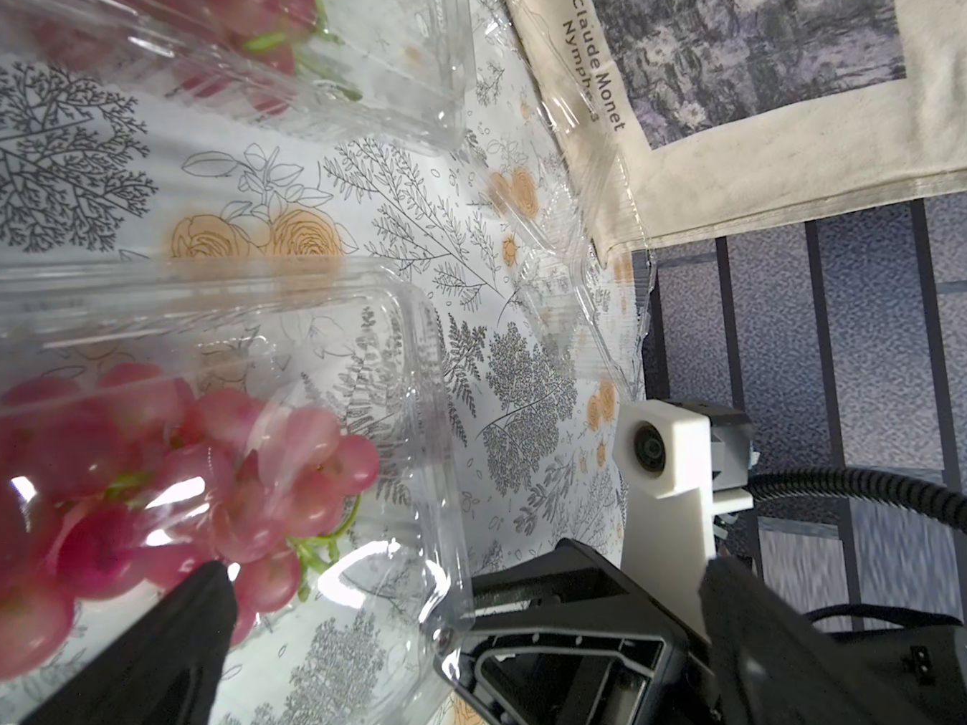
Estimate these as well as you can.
For the jaws to point directly at the container @ (102, 367), the camera frame direction is up.
The off-center distance of the container @ (102, 367) from the gripper centerline is 4.1 inches to the left.
Only counting the approach direction, the container @ (102, 367) is forward of the fingertip plane by 2.2 inches.
